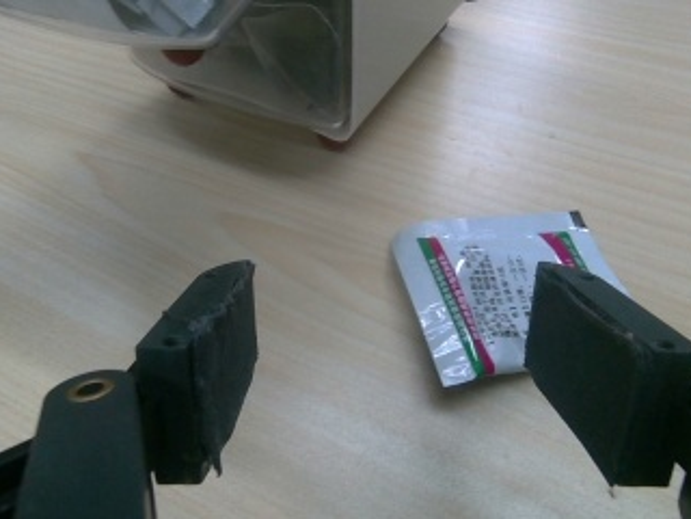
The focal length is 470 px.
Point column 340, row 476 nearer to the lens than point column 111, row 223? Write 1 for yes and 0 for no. 1
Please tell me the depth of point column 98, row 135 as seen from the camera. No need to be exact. About 230 mm
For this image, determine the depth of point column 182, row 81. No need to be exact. About 207 mm
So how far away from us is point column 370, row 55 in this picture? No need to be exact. About 184 mm
